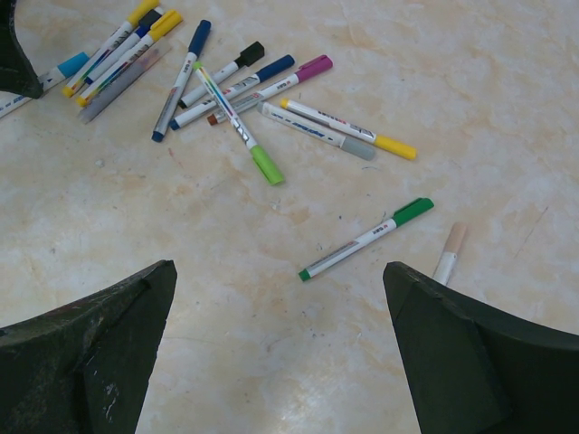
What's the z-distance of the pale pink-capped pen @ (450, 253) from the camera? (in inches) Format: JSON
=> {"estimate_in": 12.7}
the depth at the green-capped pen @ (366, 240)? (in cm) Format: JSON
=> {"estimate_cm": 31.9}
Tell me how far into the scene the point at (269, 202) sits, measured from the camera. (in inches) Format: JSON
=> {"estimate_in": 13.1}
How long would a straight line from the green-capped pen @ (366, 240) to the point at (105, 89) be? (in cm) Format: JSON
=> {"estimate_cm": 29.1}
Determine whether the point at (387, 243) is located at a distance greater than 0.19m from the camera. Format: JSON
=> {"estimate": true}
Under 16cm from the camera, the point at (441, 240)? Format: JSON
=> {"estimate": false}
